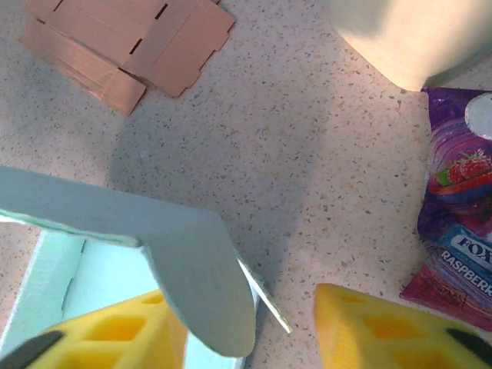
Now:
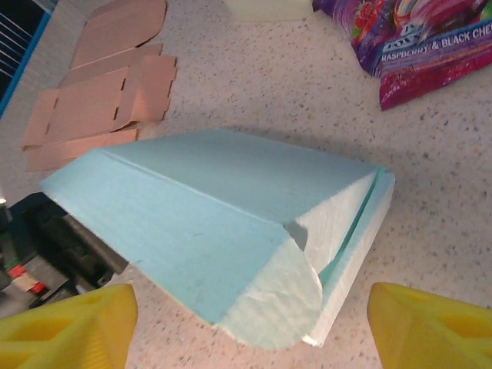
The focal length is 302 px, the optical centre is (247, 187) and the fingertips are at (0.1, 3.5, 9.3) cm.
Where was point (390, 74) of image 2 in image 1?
[436, 276]
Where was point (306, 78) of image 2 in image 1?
[353, 176]
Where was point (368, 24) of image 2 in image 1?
[463, 185]
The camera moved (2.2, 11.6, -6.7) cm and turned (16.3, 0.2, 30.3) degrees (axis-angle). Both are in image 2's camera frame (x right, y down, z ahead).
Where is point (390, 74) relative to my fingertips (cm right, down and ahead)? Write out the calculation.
In image 1: (436, 276)
Lens distortion: small
Corrected for the turn = (436, 276) rotated by (-16.3, -0.2, -30.3) degrees = (493, 252)
Shift in y = 252 - 74 = 178 px
Pixels from centre = 252 - 187 = 65 px
Depth = (focal length · move down - pixels from centre · move ahead) / shift = (302 · 11.6 - 65 · (-6.7)) / 178 = (3503.2 - (-435.5)) / 178 = 3938.7 / 178 = 22.1 cm
Right of the camera ≈ 10.6 cm
Down from the camera ≈ -8.4 cm
From the fingertips = (right, down, depth) - fingertips = (10.6, -8.4, 22.1) - (0.1, 3.5, 9.3) = (10.5, -11.9, 12.8) cm
Would the fingertips close on that exact spot? no
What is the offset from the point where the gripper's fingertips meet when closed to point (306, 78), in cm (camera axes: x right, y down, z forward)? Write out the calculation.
In image 1: (353, 176)
Lens distortion: small
Corrected for the turn = (353, 176) rotated by (-16.3, -0.2, -30.3) degrees = (354, 206)
Shift in y = 206 - 78 = 128 px
Pixels from centre = 206 - 187 = 19 px
Depth = (focal length · move down - pixels from centre · move ahead) / shift = (302 · 11.6 - 19 · (-6.7)) / 128 = (3503.2 - (-127.3)) / 128 = 3630.5 / 128 = 28.4 cm
Right of the camera ≈ 5.6 cm
Down from the camera ≈ -10.4 cm
From the fingertips = (right, down, depth) - fingertips = (5.6, -10.4, 28.4) - (0.1, 3.5, 9.3) = (5.5, -13.9, 19.1) cm
Would the fingertips close on that exact spot? no
